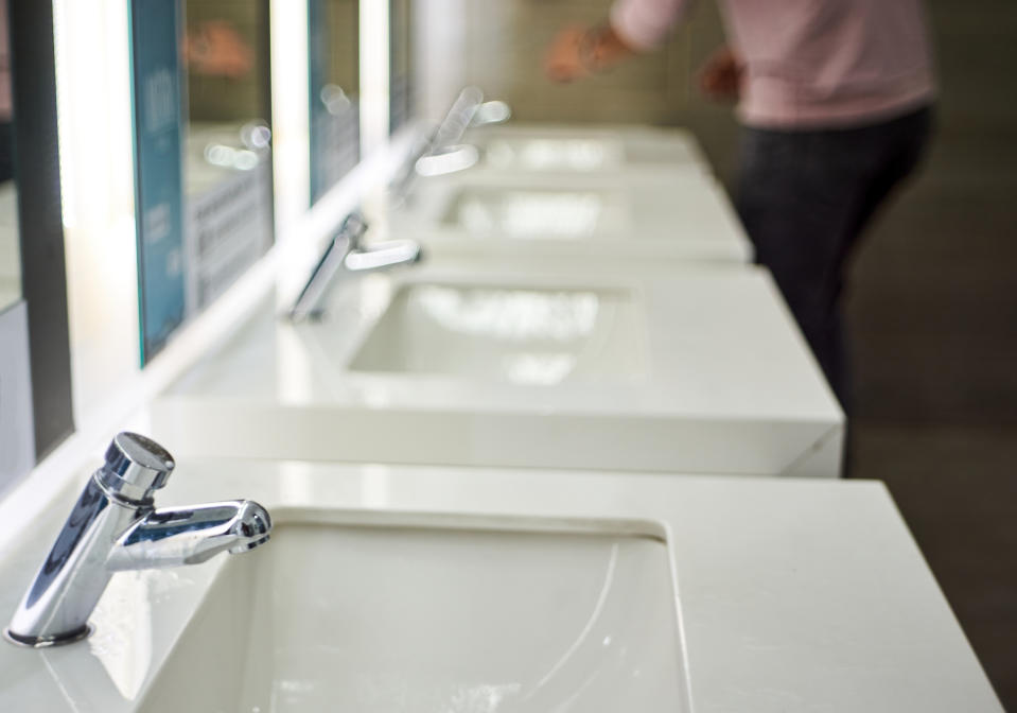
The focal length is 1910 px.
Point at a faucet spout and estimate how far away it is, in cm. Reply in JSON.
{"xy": [191, 536], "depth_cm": 120.8}
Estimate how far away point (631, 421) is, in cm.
156.2
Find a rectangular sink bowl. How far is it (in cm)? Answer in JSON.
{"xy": [507, 334], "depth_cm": 206.5}
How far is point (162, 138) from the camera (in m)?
1.659
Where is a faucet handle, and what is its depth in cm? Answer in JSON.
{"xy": [135, 467], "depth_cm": 119.6}
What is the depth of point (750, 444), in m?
1.569
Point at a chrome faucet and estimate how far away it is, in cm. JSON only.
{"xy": [351, 261], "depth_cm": 184.7}
